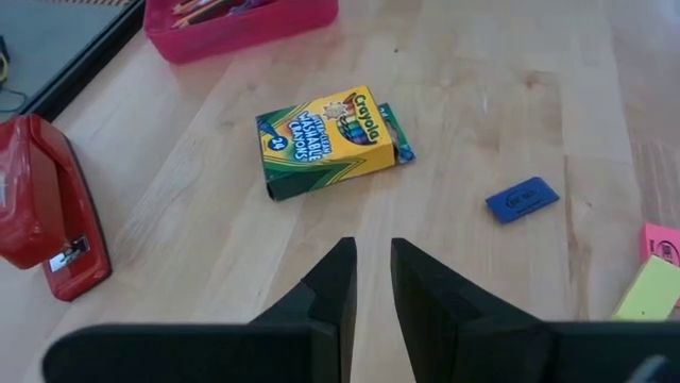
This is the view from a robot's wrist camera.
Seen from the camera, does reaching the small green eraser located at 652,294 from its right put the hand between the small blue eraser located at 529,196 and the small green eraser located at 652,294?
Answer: no
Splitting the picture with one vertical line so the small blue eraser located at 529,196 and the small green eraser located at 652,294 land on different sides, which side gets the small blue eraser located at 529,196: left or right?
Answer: left
